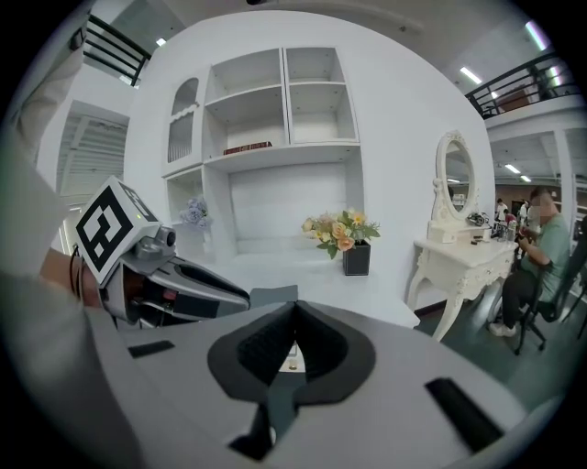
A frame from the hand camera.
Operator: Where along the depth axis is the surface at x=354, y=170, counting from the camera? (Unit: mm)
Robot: 602 millimeters.
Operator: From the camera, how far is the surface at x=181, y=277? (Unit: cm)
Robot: 11.1 centimeters.
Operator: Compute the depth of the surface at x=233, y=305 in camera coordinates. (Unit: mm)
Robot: 126 millimeters.
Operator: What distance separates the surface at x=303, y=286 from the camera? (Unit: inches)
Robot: 18.2 inches.
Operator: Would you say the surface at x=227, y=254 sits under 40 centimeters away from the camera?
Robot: No.
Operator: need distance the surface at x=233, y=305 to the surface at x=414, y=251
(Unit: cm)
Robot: 117.2 centimeters.
